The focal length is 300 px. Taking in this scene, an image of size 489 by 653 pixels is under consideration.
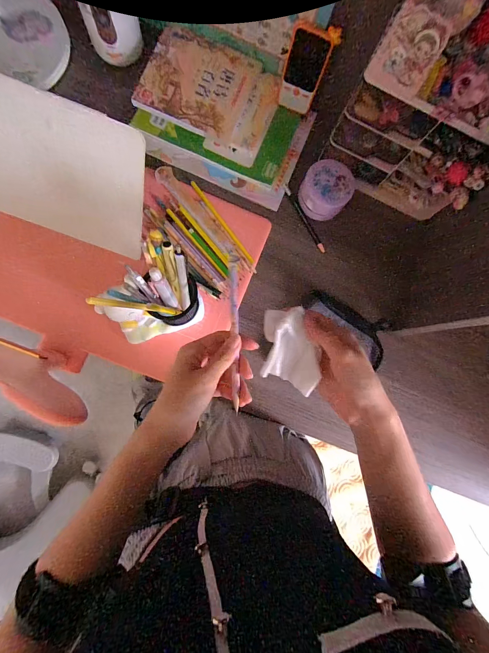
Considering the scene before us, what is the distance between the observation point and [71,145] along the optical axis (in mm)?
384

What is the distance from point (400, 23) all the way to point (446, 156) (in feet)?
0.568

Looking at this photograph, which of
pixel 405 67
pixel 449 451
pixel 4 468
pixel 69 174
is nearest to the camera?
pixel 405 67

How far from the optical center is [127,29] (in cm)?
48.7

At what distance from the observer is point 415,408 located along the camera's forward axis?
53.1cm

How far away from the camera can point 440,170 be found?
43.9 cm

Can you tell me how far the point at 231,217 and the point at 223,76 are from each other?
0.227 meters

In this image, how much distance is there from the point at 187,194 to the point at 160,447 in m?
0.419

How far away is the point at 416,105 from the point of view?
1.225ft

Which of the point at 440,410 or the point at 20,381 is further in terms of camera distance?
the point at 440,410

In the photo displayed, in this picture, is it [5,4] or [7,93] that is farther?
[5,4]

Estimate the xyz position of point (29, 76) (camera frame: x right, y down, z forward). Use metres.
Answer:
(-0.367, -0.427, 0.511)

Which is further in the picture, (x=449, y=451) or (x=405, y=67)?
(x=449, y=451)

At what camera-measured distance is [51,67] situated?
51.7 centimetres

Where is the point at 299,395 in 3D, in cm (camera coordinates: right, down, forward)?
(9.3, 11.6, 50.2)

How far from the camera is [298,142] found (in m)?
0.539

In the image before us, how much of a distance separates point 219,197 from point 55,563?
1.677 feet

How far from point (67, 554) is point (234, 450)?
20.0cm

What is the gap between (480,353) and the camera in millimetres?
544

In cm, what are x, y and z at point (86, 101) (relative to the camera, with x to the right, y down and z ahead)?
(-27.9, -39.6, 52.7)

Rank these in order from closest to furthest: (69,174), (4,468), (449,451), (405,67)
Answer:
(405,67)
(69,174)
(449,451)
(4,468)

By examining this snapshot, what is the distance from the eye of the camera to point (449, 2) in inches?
12.66

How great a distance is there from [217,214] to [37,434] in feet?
3.634
